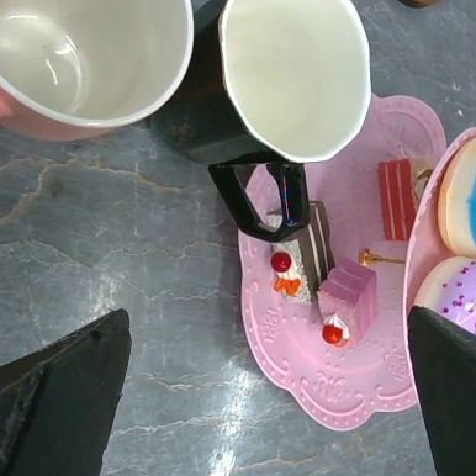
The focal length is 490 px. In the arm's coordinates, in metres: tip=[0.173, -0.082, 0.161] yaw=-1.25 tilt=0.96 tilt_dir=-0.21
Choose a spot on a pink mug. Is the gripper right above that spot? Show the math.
Pink mug: pixel (67, 51)
Where the gripper would land: (108, 277)
Error right in the image ≈ -0.020 m
Error up in the image ≈ 0.120 m
Image right, in the arm's axes = (cos(yaw), sin(yaw)) = (cos(-1.25), sin(-1.25)) = (0.315, -0.949)
Image up, in the arm's axes = (-sin(yaw), cos(yaw)) = (0.949, 0.315)
Move = error right * image right + error up * image up = -0.020 * (0.315, -0.949) + 0.120 * (0.949, 0.315) = (0.108, 0.057) m
Target = tip + move = (0.173, -0.082) + (0.108, 0.057) = (0.281, -0.025) m
Length of the move = sqrt(0.108^2 + 0.057^2) = 0.122 m
Lined up (within 0.02 m)? 0.122 >= 0.02, so no
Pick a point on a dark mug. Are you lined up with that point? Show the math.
Dark mug: pixel (273, 94)
Where the gripper would land: (108, 277)
Error right in the image ≈ 0.075 m
Error up in the image ≈ 0.101 m
Image right, in the arm's axes = (cos(yaw), sin(yaw)) = (cos(-1.25), sin(-1.25)) = (0.315, -0.949)
Image up, in the arm's axes = (-sin(yaw), cos(yaw)) = (0.949, 0.315)
Move = error right * image right + error up * image up = 0.075 * (0.315, -0.949) + 0.101 * (0.949, 0.315) = (0.119, -0.039) m
Target = tip + move = (0.173, -0.082) + (0.119, -0.039) = (0.292, -0.121) m
Length of the move = sqrt(0.119^2 + (-0.039)^2) = 0.125 m
Lined up (within 0.02 m)? 0.125 >= 0.02, so no
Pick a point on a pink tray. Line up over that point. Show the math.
Pink tray: pixel (347, 384)
Where the gripper would land: (108, 277)
Error right in the image ≈ 0.183 m
Error up in the image ≈ -0.098 m
Image right, in the arm's axes = (cos(yaw), sin(yaw)) = (cos(-1.25), sin(-1.25)) = (0.315, -0.949)
Image up, in the arm's axes = (-sin(yaw), cos(yaw)) = (0.949, 0.315)
Move = error right * image right + error up * image up = 0.183 * (0.315, -0.949) + (-0.098) * (0.949, 0.315) = (-0.035, -0.205) m
Target = tip + move = (0.173, -0.082) + (-0.035, -0.205) = (0.138, -0.287) m
Length of the move = sqrt((-0.035)^2 + (-0.205)^2) = 0.208 m
Lined up before moving (within 0.02 m)? 0.208 >= 0.02, so no
